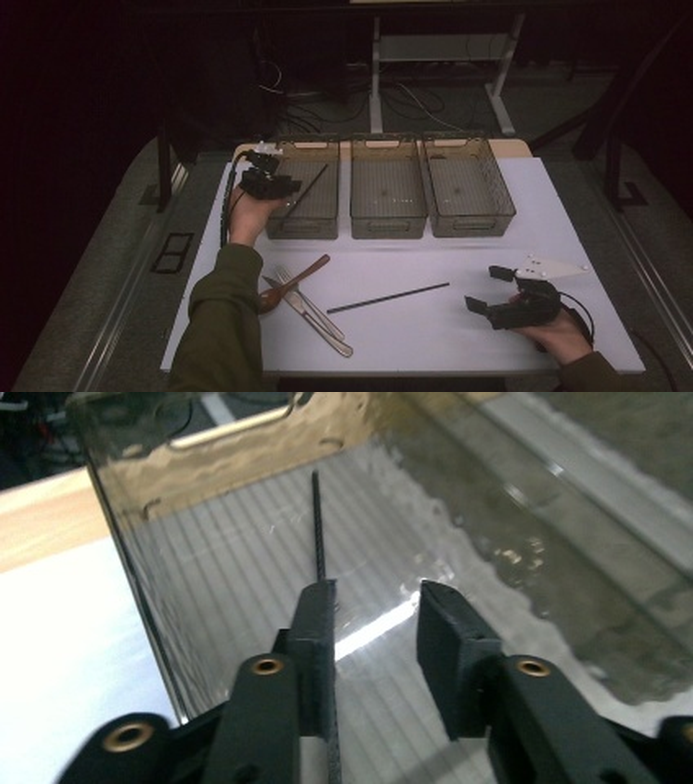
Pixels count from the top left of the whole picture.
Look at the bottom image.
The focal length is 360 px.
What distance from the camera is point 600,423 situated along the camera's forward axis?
11.16 inches

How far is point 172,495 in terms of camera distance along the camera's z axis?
0.774 ft

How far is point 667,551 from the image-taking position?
0.24 meters

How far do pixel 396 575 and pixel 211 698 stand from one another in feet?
0.41

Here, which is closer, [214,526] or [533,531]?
[533,531]

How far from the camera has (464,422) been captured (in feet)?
0.64

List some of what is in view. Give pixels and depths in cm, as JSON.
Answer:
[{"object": "ribbed bin floor", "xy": [245, 580], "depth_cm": 21.2}, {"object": "stick", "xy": [317, 531], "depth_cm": 23.2}]

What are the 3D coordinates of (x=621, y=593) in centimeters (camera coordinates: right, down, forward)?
(11.4, 0.2, 14.6)

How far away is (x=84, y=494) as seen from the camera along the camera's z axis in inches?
9.56

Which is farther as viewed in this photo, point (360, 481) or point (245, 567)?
point (360, 481)

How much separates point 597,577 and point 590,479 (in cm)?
17.7

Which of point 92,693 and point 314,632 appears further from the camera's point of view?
point 92,693

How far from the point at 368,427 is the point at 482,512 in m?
0.12

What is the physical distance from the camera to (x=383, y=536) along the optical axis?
0.23m

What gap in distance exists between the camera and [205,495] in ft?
0.79

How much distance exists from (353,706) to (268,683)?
0.12 metres

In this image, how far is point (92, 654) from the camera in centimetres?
18.8

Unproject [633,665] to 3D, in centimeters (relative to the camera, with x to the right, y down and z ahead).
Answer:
(14.0, 3.8, 17.2)
